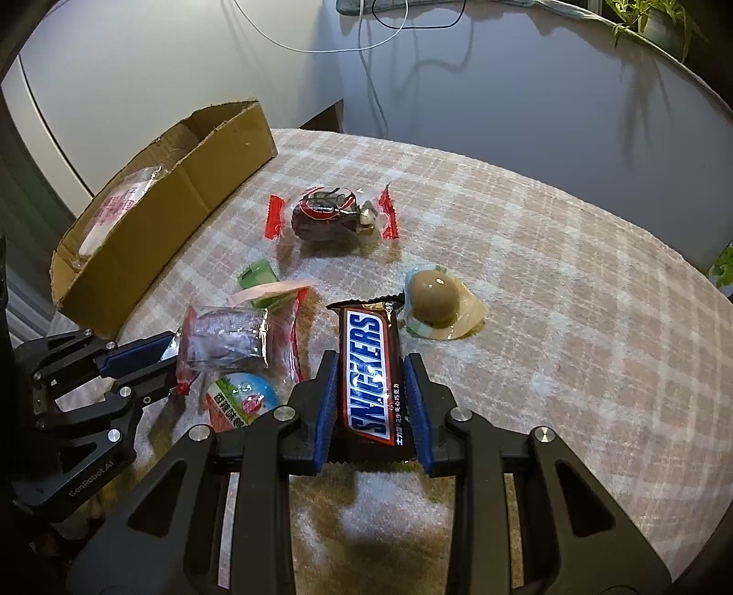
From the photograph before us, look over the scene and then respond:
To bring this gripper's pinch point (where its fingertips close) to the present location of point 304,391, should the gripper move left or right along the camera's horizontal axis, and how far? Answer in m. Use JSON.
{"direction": "left", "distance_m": 0.023}

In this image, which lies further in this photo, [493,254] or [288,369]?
[493,254]

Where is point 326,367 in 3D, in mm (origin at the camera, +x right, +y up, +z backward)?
(-16, -30, -104)

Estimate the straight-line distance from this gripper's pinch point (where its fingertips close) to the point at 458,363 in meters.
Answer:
0.043

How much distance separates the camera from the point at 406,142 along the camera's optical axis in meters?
0.675

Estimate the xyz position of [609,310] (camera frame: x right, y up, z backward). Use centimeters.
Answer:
(15.0, -1.3, -12.8)

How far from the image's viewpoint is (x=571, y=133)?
0.409 metres

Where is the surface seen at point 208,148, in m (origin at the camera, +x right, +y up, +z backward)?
(-0.131, 0.115, -0.183)

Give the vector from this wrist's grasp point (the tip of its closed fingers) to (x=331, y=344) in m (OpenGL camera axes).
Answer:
(-0.020, 0.008, -0.016)

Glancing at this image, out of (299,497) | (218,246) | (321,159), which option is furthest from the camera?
(321,159)

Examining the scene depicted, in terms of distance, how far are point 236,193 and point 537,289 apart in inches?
10.00

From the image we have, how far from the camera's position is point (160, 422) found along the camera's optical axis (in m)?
0.125

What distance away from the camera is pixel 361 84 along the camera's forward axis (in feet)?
1.921

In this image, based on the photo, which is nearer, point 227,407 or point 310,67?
point 227,407

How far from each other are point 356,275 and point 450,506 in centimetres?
13.5

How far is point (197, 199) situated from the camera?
197 mm

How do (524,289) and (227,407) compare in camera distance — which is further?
(524,289)

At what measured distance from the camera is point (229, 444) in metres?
0.066

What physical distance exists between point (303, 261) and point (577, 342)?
6.78 inches

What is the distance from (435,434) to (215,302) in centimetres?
15.9

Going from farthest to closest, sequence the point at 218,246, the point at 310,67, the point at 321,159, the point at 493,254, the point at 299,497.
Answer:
the point at 310,67
the point at 321,159
the point at 218,246
the point at 493,254
the point at 299,497

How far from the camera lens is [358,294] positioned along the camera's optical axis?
0.159 meters

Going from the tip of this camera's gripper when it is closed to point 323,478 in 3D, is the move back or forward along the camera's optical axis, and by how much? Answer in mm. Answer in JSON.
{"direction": "back", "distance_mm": 22}

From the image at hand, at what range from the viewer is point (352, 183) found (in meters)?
0.213

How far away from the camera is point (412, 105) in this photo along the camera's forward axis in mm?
577

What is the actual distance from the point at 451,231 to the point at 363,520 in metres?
0.170

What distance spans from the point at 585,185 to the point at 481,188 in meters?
0.523
